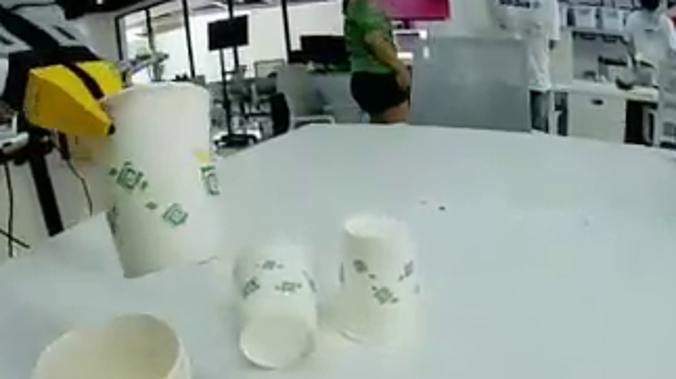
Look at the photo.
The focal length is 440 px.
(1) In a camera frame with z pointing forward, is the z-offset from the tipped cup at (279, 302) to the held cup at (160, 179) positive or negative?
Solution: negative
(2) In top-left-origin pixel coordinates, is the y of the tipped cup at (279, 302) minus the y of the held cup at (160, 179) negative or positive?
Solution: positive
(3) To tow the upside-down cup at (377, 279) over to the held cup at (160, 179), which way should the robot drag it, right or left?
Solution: left
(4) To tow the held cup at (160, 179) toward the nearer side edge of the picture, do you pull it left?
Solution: yes
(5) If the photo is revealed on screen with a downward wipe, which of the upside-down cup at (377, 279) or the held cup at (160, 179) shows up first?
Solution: the held cup
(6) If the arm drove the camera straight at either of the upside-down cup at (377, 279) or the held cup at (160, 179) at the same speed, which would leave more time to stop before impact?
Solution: the upside-down cup
